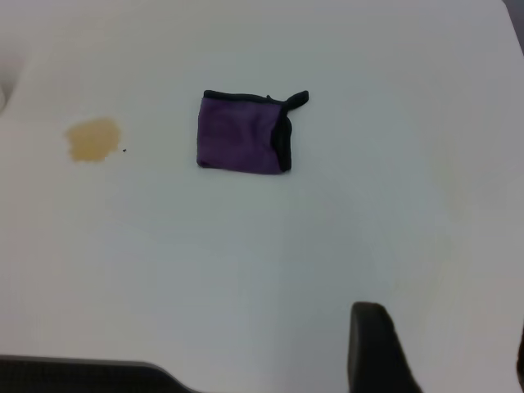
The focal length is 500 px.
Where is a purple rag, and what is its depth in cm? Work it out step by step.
Pixel: (243, 133)
Endpoints: (197, 131), (291, 132)
Size in the image = √((291 - 197)² + (132 - 131)²) = 94 px
Real size ≈ 11.4 cm
Depth = focal length · real size / size in the image = 500 · 11.4 / 94 = 60.6 cm
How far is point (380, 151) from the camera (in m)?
0.60
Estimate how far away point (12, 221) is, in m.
0.55
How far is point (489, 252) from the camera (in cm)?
53.7
